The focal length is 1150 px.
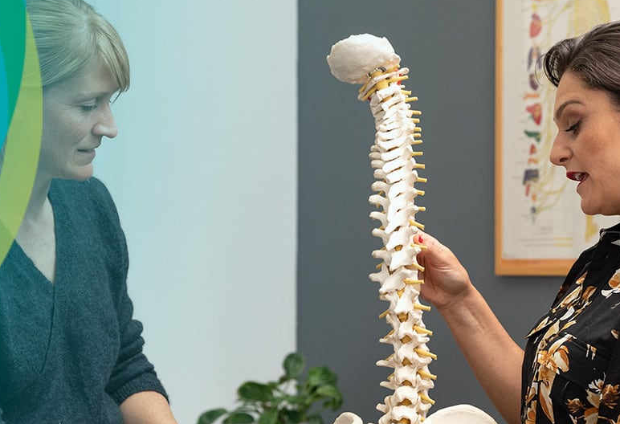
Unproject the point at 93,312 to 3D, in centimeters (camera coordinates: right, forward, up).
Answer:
(-29, 155, -14)

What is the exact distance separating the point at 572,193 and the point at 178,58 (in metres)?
1.06

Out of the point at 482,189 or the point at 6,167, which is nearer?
the point at 6,167

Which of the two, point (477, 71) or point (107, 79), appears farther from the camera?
point (477, 71)

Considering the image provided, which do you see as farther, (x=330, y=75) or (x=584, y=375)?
(x=330, y=75)

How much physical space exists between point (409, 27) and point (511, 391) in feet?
4.99

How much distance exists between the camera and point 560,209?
2665mm

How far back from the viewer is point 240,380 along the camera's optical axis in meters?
3.14

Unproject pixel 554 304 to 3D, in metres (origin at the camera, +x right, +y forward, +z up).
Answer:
(0.32, 1.53, -0.12)

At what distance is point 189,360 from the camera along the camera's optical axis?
9.94 feet

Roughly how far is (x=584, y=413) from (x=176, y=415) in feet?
5.87

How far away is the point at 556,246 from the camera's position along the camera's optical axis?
2664 mm

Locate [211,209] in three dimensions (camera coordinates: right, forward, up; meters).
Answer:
(-0.26, 3.09, 0.01)

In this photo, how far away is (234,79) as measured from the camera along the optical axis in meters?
3.14

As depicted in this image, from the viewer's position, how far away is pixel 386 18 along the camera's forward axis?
307 cm

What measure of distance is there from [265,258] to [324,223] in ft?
0.62

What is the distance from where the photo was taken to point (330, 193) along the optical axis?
3.20 meters

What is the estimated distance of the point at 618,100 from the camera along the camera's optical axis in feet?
4.65

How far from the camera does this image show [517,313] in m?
2.73

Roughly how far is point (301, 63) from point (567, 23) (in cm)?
85

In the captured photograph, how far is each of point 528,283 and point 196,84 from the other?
1003 millimetres
